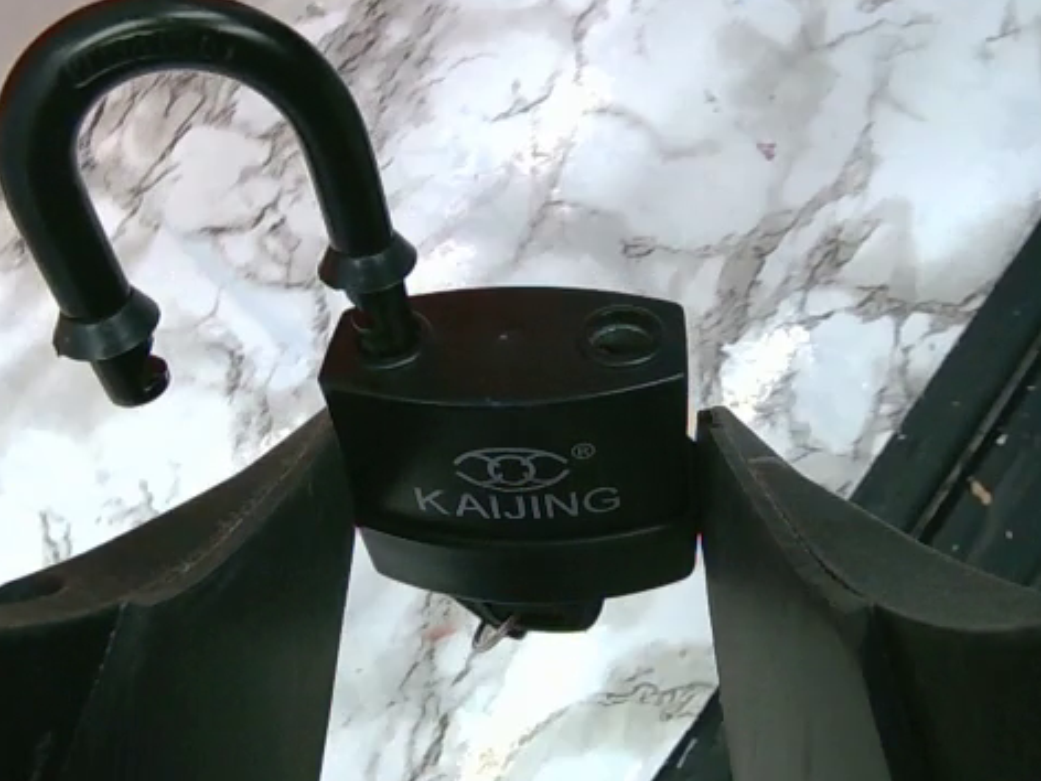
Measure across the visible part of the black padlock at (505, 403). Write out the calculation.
Actual size ≈ 5.1 cm
Edge pixels: (499, 290), (517, 609)
Size in the image = √((517 - 499)² + (609 - 290)²) = 320 px
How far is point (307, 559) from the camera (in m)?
0.11
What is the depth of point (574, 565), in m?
0.13
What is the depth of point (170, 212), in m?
0.30
